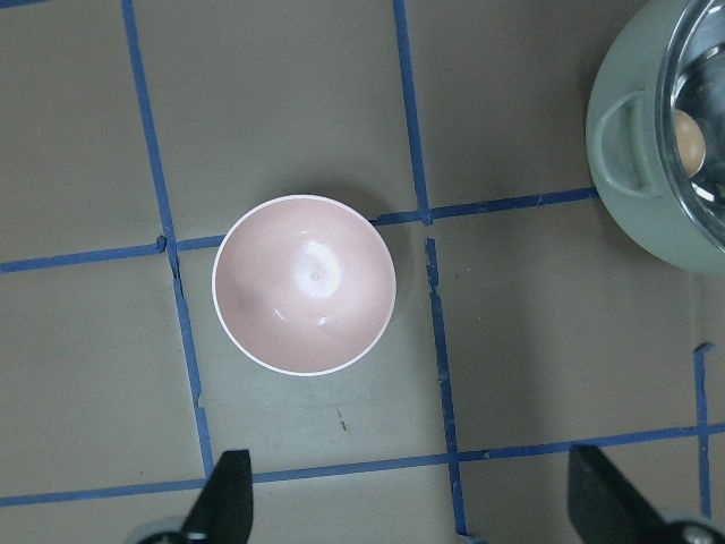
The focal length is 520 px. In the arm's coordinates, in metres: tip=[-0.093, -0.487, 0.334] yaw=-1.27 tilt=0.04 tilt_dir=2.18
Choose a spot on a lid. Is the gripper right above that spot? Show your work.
Lid: pixel (691, 96)
Going straight down, the gripper lands at: (392, 306)
Error right in the picture ≈ 0.242 m
Error up in the picture ≈ 0.166 m
Picture right, in the arm's axes = (cos(yaw), sin(yaw)) = (cos(-1.27), sin(-1.27)) = (0.296, -0.955)
Picture up, in the arm's axes = (-sin(yaw), cos(yaw)) = (0.955, 0.296)
Move = error right × picture right + error up × picture up = 0.242 × (0.296, -0.955) + 0.166 × (0.955, 0.296) = (0.230, -0.182) m
Goal = tip + move = (-0.093, -0.487) + (0.230, -0.182) = (0.137, -0.669) m
Distance to move = √(0.230² + (-0.182)²) = 0.293 m
Lined up (within 0.02 m)? 0.293 ≥ 0.02, so no
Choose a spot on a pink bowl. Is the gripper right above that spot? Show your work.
Pink bowl: pixel (303, 277)
Going straight down, the gripper lands at: (392, 306)
Error right in the picture ≈ -0.082 m
Error up in the picture ≈ 0.017 m
Picture right, in the arm's axes = (cos(yaw), sin(yaw)) = (cos(-1.27), sin(-1.27)) = (0.296, -0.955)
Picture up, in the arm's axes = (-sin(yaw), cos(yaw)) = (0.955, 0.296)
Move = error right × picture right + error up × picture up = -0.082 × (0.296, -0.955) + 0.017 × (0.955, 0.296) = (-0.008, 0.083) m
Goal = tip + move = (-0.093, -0.487) + (-0.008, 0.083) = (-0.101, -0.404) m
Distance to move = √((-0.008)² + 0.083²) = 0.083 m
Lined up (within 0.02 m)? 0.083 ≥ 0.02, so no
